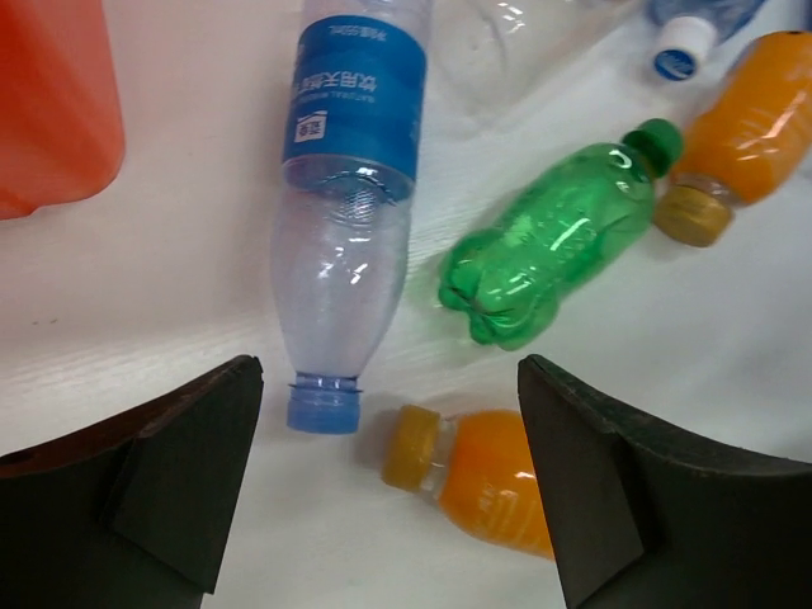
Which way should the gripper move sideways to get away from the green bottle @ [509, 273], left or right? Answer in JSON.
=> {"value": "left"}
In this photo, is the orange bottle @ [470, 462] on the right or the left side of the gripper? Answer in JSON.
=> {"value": "right"}
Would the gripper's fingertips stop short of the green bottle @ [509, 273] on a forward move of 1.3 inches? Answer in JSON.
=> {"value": true}
